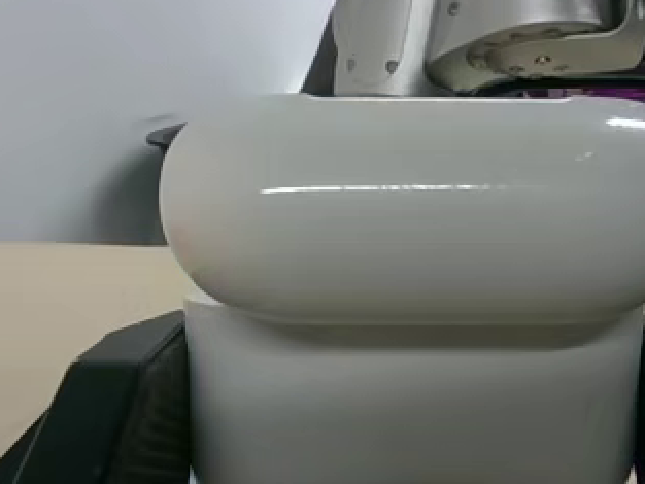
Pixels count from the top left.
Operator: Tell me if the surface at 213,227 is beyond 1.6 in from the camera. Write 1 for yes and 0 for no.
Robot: 1
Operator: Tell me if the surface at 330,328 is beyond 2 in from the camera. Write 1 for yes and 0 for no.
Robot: 1
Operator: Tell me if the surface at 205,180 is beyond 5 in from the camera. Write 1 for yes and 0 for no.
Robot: 0
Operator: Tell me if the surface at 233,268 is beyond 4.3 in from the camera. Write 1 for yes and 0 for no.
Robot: 0
